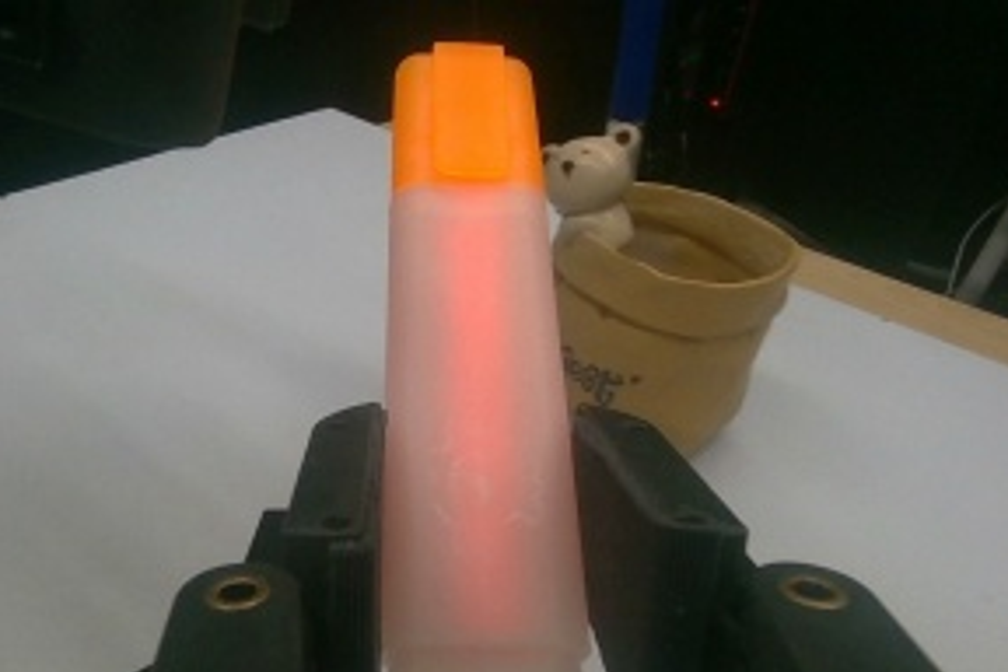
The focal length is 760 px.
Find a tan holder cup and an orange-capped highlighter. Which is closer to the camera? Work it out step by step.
Tan holder cup: pixel (670, 299), depth ≈ 22.8 cm
Orange-capped highlighter: pixel (481, 551), depth ≈ 8.4 cm
Compare the depths: 8.4 < 22.8
Answer: orange-capped highlighter
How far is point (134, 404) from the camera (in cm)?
28.8
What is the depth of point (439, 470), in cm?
8.8
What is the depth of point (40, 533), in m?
0.23
